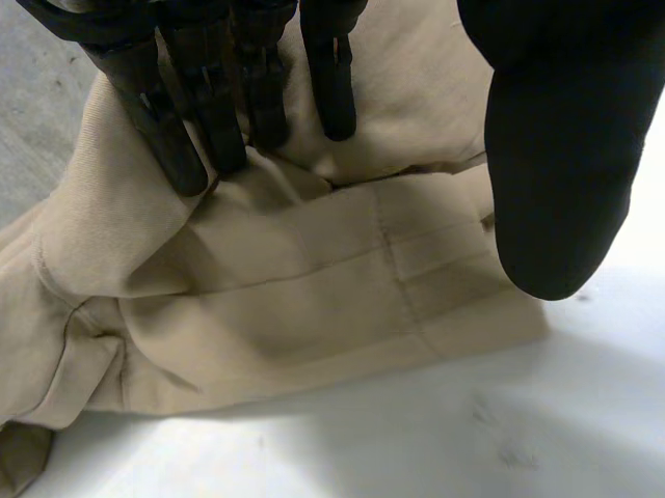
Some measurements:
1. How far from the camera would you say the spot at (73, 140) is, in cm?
Depth: 60.2 centimetres.
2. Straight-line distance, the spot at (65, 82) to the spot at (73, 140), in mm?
Around 81 millimetres.
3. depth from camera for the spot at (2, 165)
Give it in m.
That's 0.551 metres.
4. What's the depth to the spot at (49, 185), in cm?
Its depth is about 59.0 centimetres.
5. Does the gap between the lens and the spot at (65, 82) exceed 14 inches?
yes
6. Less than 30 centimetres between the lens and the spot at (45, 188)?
no
